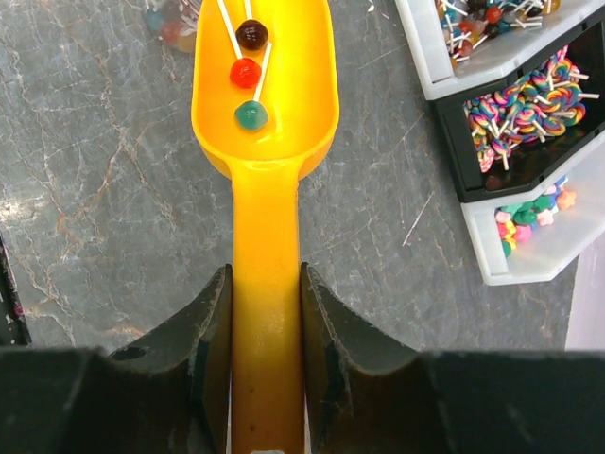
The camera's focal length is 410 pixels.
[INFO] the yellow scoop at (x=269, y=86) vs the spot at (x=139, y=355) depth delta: 10.1 cm
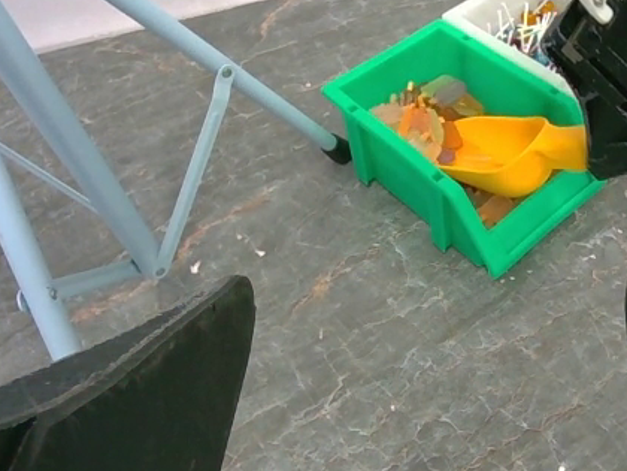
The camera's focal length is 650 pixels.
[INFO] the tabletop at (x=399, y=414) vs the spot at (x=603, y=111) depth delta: 9.0 cm
